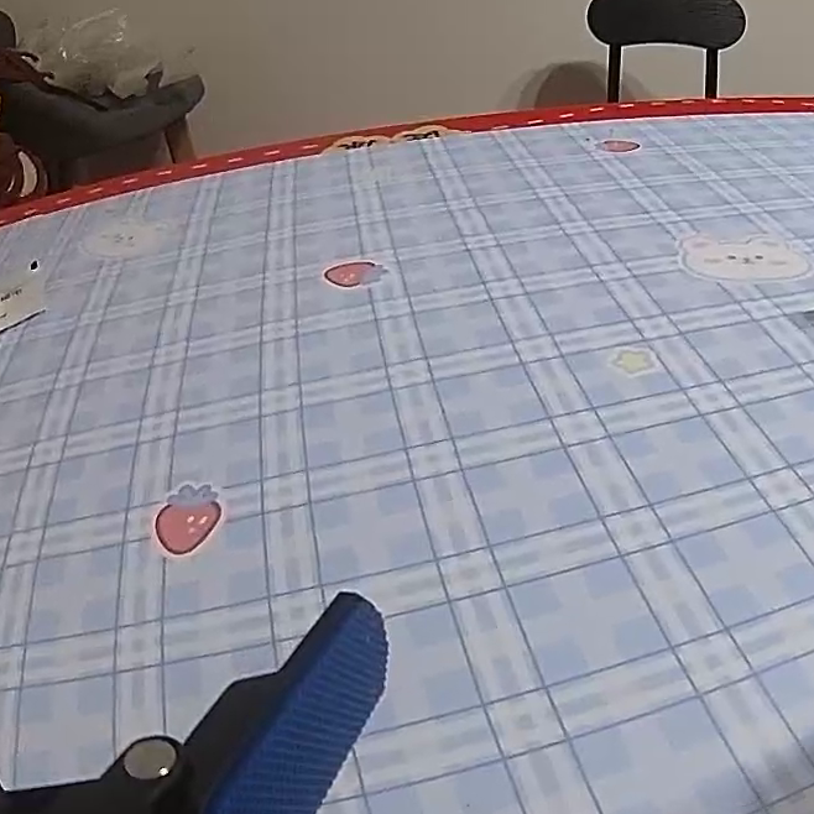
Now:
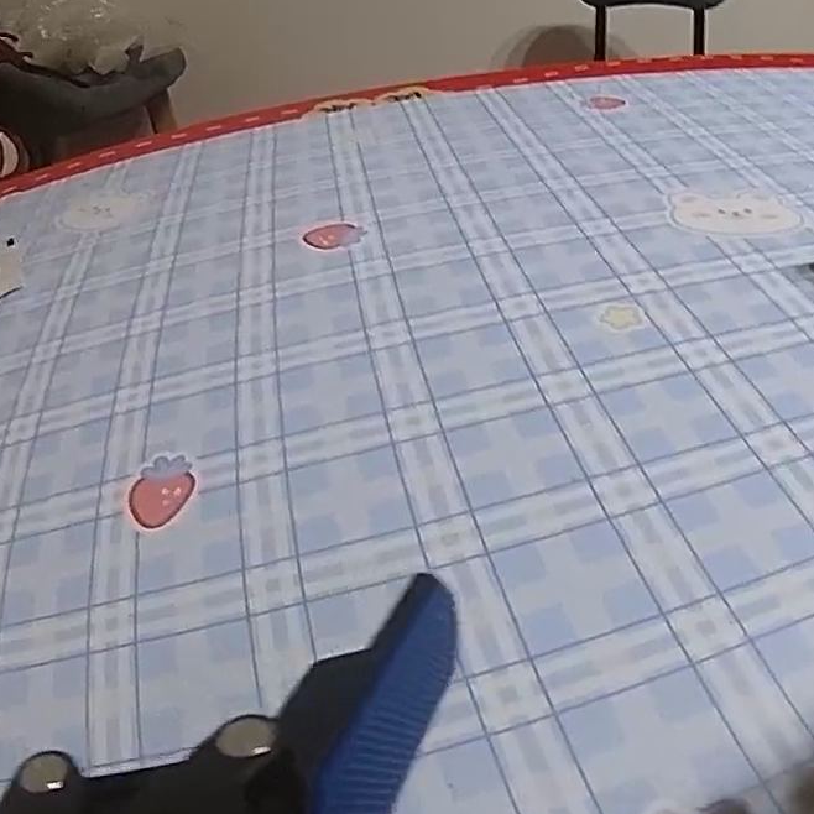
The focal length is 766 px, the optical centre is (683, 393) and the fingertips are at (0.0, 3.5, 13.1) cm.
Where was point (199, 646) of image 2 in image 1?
[224, 669]
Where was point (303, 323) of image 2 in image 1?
[325, 359]
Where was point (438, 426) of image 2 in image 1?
[457, 464]
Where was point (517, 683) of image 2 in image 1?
[533, 710]
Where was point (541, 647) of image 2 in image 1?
[555, 676]
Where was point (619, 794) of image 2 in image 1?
out of view
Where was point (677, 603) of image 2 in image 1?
[685, 637]
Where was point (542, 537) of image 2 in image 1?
[556, 572]
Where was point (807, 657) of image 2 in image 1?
[808, 690]
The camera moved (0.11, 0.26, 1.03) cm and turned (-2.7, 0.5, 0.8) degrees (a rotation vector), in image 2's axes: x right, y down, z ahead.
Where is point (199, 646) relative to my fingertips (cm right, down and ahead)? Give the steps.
Match in image 1: (224, 669)
Lens distortion: too large to triangulate
Depth by eye ≈ 15.7 cm
Right of the camera ≈ -12.2 cm
Down from the camera ≈ 6.4 cm
Offset = (right, down, depth) - fingertips = (-12.2, 6.4, 15.7) - (0.0, 3.5, 13.1) = (-12.2, 2.9, 2.6) cm
Would closing now pinch that exact spot? no
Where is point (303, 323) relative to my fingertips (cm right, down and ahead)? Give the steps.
Match in image 1: (325, 359)
Lens distortion: too large to triangulate
Depth by eye ≈ 26.3 cm
Right of the camera ≈ -14.4 cm
Down from the camera ≈ -2.7 cm
Offset = (right, down, depth) - fingertips = (-14.4, -2.7, 26.3) - (0.0, 3.5, 13.1) = (-14.4, -6.2, 13.2) cm
Would closing now pinch that exact spot? no
